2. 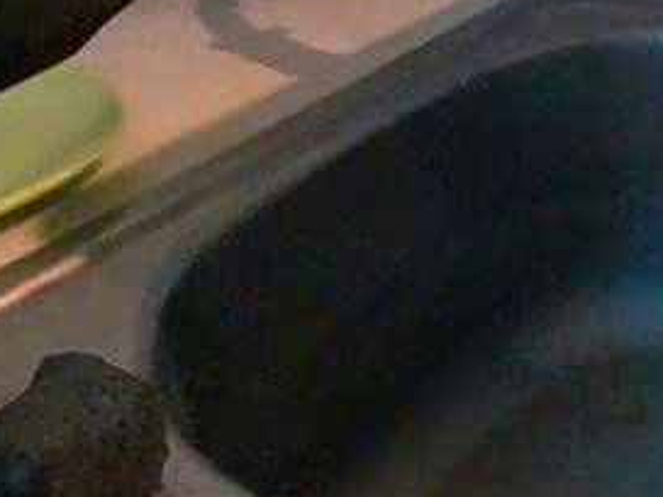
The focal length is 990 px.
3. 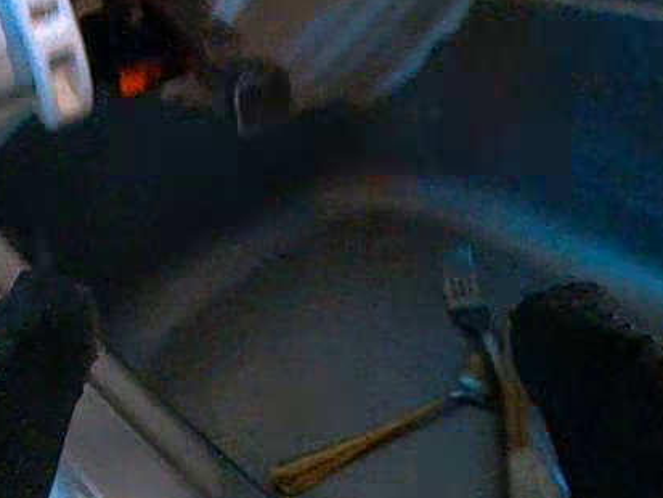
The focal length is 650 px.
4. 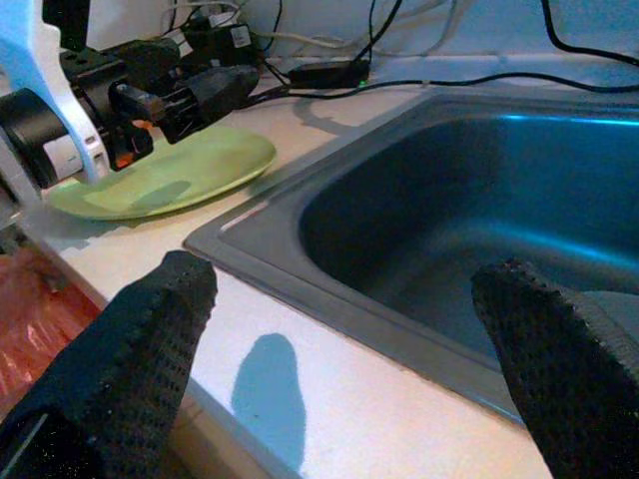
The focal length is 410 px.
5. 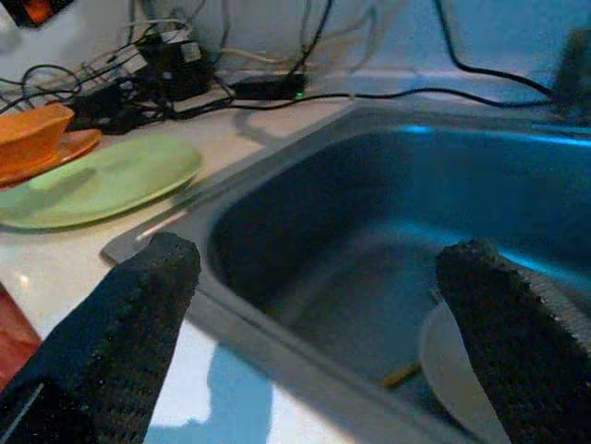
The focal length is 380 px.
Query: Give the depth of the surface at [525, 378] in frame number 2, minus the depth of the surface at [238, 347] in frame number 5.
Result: 288 millimetres
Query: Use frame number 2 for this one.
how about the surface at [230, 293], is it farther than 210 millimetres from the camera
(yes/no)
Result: yes
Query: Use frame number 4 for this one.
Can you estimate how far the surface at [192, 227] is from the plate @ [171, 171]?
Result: 151 millimetres
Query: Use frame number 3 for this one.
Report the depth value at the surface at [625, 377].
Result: 81 millimetres
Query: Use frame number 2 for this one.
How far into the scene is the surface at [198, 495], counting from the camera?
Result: 234 millimetres
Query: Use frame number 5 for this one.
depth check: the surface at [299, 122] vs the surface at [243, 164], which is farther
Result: the surface at [299, 122]
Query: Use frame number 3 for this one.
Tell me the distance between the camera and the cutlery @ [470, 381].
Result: 398 millimetres
